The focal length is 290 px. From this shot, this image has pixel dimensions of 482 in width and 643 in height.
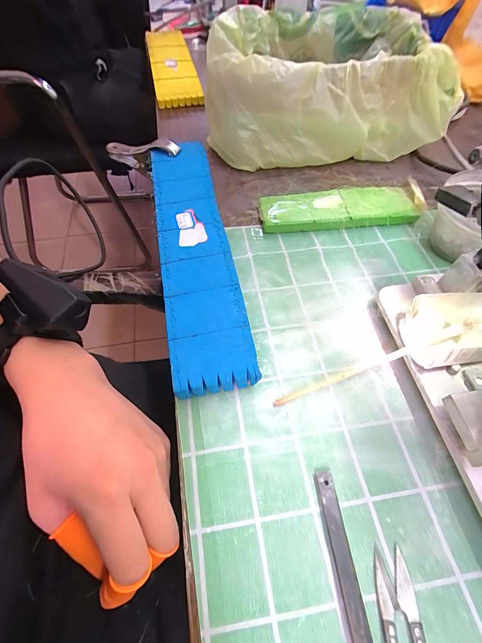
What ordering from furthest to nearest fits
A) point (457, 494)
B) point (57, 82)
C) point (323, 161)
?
point (57, 82), point (323, 161), point (457, 494)

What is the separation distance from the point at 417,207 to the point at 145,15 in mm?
847

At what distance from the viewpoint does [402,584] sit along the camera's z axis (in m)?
0.162

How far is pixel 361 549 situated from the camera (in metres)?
0.173

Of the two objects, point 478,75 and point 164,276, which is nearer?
point 164,276

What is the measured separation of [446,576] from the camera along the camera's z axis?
166mm

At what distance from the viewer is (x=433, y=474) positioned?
0.647ft

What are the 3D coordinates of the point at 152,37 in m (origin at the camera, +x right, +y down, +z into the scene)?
(-0.186, -0.591, 0.638)

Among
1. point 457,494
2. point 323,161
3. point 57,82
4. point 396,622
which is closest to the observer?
point 396,622

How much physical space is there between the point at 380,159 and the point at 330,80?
120 millimetres

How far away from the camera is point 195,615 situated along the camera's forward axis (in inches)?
6.08

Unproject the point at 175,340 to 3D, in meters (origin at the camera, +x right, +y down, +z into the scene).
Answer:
(-0.052, 0.016, 0.226)

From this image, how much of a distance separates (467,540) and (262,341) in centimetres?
19.1

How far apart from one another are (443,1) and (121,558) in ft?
2.676

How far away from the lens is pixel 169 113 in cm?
48.0

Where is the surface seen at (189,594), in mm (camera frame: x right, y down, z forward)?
(-30, 162, 160)

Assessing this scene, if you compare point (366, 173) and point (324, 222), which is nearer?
point (324, 222)

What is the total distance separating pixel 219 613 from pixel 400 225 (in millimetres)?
382

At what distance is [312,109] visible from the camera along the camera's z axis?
338mm

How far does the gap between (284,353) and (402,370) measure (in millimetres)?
100

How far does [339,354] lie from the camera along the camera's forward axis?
24.7 centimetres

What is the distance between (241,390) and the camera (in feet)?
0.747

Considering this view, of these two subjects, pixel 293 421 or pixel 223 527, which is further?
pixel 293 421
